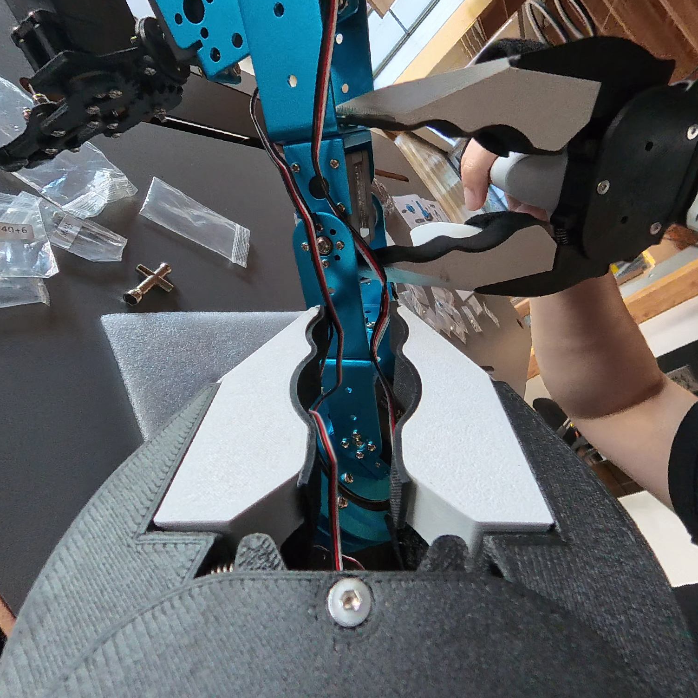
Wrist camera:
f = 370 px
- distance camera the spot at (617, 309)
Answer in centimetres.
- About 29 cm.
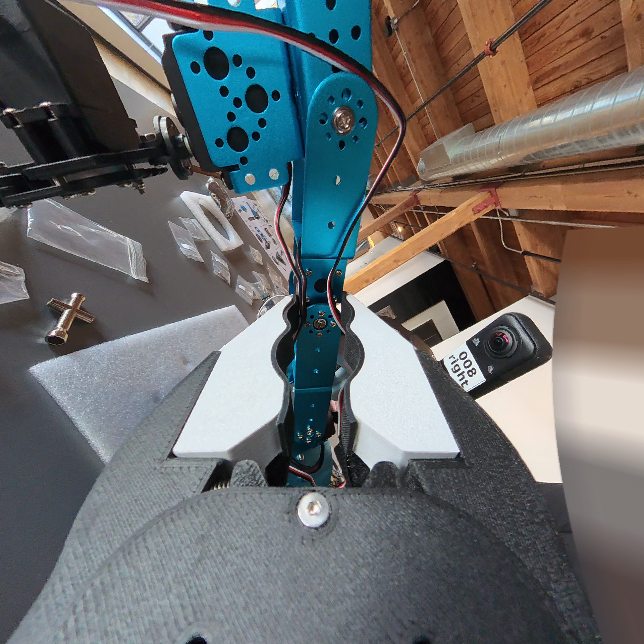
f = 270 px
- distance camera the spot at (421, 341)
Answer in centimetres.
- About 26 cm.
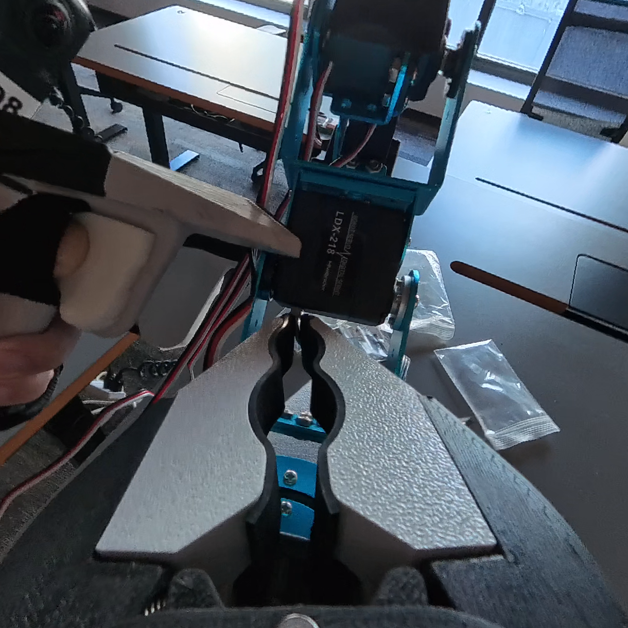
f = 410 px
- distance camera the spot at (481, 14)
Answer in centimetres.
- About 288 cm.
